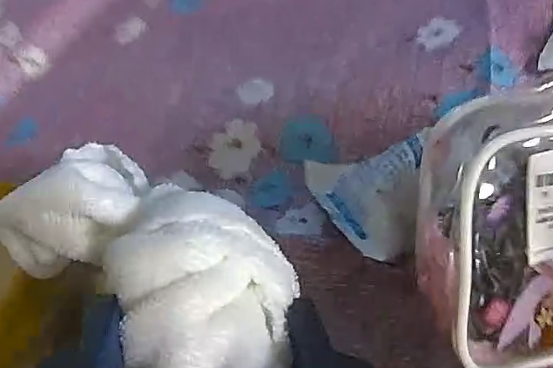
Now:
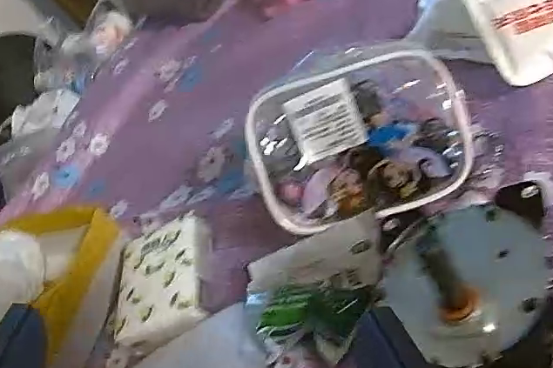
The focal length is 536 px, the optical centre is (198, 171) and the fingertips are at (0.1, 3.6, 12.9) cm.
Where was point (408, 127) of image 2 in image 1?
out of view
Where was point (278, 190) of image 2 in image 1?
[483, 304]
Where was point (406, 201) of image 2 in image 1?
out of view
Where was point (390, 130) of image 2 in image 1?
out of view
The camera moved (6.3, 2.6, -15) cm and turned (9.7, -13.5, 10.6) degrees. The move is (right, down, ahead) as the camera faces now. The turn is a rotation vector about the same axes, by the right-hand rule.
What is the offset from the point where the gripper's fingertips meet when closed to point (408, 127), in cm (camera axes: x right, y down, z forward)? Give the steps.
Match in image 1: out of view, so can't triangulate
Depth by eye ≈ 22.1 cm
Right of the camera ≈ 9.2 cm
Down from the camera ≈ -1.9 cm
From the fingertips = (right, down, depth) − fingertips = (9.2, -1.9, 22.1) − (0.1, 3.6, 12.9) = (9.1, -5.5, 9.2) cm
Between the fingers? no
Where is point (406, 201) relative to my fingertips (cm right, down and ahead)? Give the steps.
Match in image 1: out of view, so can't triangulate
Depth by eye ≈ 22.6 cm
Right of the camera ≈ 9.2 cm
Down from the camera ≈ 1.4 cm
From the fingertips = (right, down, depth) − fingertips = (9.2, 1.4, 22.6) − (0.1, 3.6, 12.9) = (9.1, -2.2, 9.7) cm
Between the fingers? no
